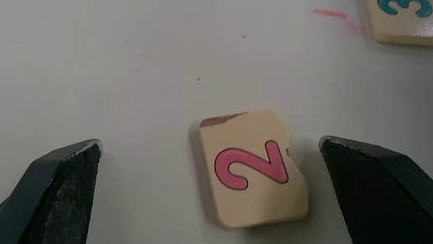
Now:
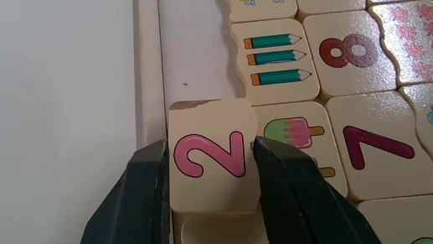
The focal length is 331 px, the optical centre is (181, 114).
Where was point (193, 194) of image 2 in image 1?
moved
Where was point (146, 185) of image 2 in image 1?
on the gripper
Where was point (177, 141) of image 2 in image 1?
moved
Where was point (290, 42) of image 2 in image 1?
out of view
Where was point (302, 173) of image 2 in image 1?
on the gripper
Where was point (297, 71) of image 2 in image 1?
out of view
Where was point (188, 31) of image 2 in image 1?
out of view
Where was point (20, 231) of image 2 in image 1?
out of view
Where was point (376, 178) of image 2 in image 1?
out of view
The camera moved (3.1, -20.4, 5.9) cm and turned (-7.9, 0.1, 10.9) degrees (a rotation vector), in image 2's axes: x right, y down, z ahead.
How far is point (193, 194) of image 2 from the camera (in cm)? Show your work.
In image 1: it moved, so can't triangulate
Estimated depth ≈ 9.3 cm
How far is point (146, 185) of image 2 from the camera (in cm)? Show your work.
In image 1: it moves with the camera, so can't triangulate
Estimated depth ≈ 7.6 cm
